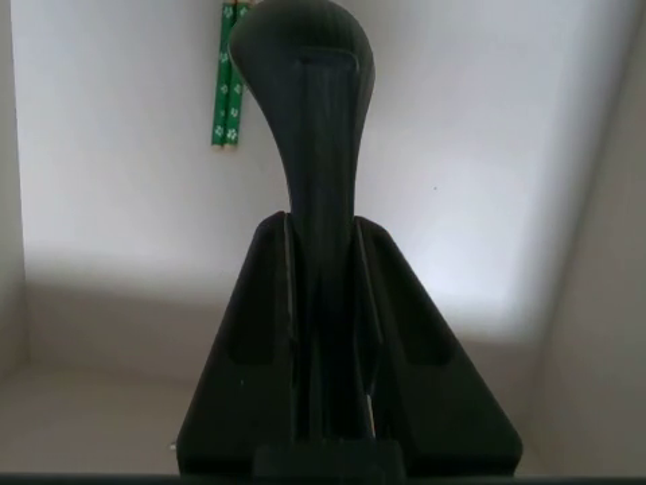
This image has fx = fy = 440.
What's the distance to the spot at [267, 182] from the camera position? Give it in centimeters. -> 25.8 centimeters
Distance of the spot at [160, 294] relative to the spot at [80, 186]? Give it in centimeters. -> 8.3 centimeters
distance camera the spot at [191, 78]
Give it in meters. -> 0.245 meters
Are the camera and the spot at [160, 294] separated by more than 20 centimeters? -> yes
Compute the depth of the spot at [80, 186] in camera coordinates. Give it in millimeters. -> 255 millimeters
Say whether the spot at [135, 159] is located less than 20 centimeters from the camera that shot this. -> no
